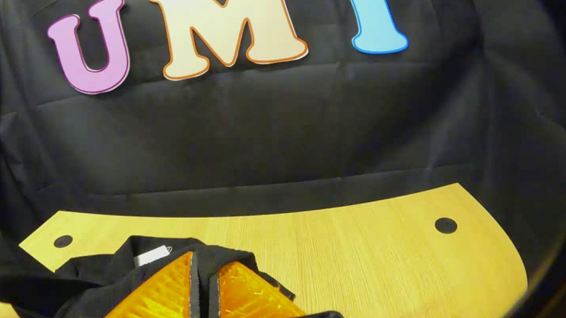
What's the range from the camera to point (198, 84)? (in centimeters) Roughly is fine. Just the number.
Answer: 61
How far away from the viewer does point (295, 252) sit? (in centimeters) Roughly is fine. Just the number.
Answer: 45
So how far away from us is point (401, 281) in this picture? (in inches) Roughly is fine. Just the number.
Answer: 14
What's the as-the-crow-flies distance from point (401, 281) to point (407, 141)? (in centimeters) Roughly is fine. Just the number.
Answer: 49
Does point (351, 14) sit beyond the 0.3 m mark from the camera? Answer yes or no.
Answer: Yes
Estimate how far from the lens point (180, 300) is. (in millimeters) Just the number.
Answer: 84
